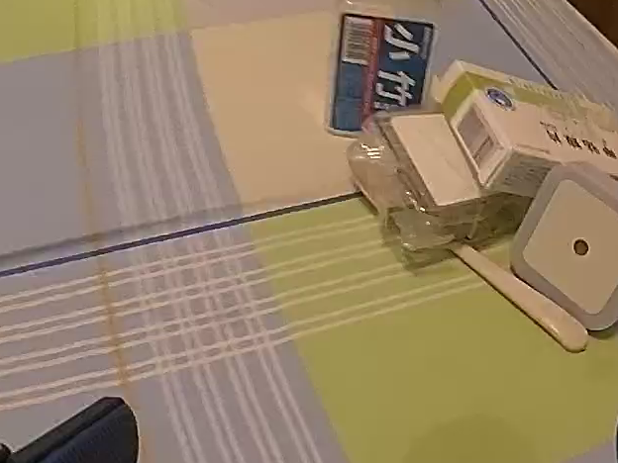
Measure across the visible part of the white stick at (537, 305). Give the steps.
Real size ≈ 8.0 cm
Opposite edges: (465, 244), (586, 347)
Apparent size = √((586 − 465)² + (347 − 244)²) = 159 px
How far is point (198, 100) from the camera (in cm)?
42.7
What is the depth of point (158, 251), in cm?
34.6
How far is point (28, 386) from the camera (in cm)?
28.5
